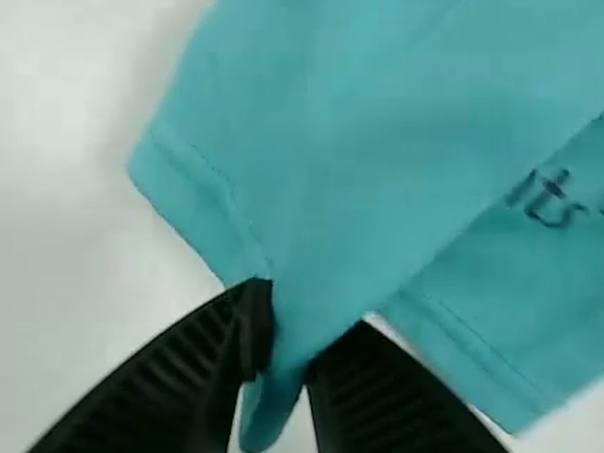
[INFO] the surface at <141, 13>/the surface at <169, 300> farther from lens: The surface at <169, 300>
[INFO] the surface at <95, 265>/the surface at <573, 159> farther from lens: The surface at <95, 265>
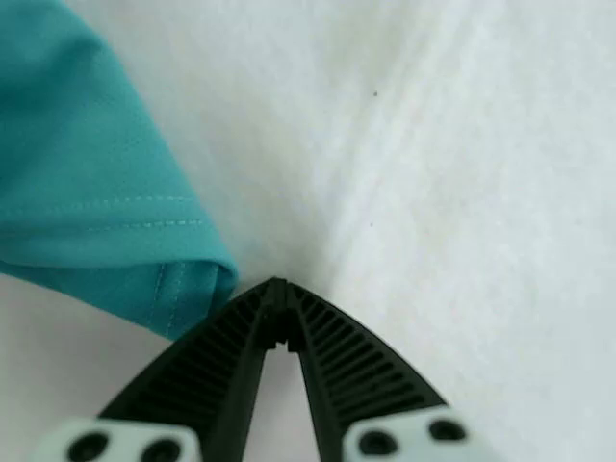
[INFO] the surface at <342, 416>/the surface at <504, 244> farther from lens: The surface at <504, 244>
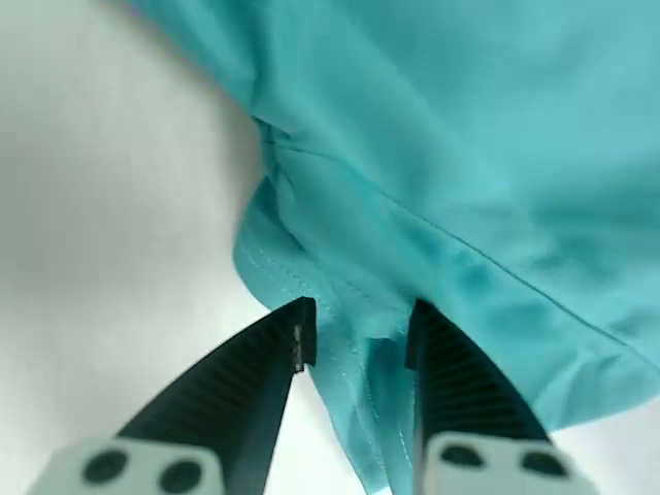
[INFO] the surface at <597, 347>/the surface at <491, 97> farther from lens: The surface at <597, 347>
